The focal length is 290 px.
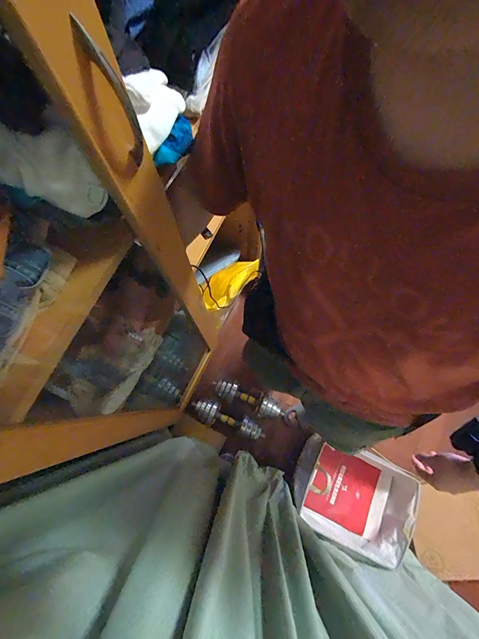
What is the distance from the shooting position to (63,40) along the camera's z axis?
0.683 feet

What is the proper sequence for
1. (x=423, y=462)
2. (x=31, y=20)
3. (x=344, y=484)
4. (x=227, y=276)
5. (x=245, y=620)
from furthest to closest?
(x=344, y=484) → (x=227, y=276) → (x=423, y=462) → (x=245, y=620) → (x=31, y=20)

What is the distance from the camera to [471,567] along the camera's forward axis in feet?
4.173

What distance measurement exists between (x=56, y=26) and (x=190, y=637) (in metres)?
0.592

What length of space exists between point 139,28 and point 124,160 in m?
0.260

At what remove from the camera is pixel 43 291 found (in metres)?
0.376

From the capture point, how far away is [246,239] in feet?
4.244

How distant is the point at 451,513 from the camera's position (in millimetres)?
1413

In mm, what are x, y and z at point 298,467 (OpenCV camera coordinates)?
(271, 674, 1322)

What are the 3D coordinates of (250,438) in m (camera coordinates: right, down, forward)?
(0.051, 0.564, 1.373)

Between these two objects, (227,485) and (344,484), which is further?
(344,484)

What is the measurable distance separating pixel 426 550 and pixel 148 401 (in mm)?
1461

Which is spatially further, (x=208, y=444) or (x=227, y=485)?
(x=208, y=444)

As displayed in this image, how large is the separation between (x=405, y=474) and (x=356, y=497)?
25.2 cm

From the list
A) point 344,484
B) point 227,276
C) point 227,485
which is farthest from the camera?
point 344,484

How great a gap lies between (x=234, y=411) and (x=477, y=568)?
4.135 ft

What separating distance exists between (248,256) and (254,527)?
3.316ft

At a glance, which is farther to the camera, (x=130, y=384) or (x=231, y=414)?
(x=231, y=414)

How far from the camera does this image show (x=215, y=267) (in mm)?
1194

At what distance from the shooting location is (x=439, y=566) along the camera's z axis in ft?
4.248

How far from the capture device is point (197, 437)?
134.6 centimetres

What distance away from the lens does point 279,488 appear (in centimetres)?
117.5

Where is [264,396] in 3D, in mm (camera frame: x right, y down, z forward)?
(127, 387, 1463)
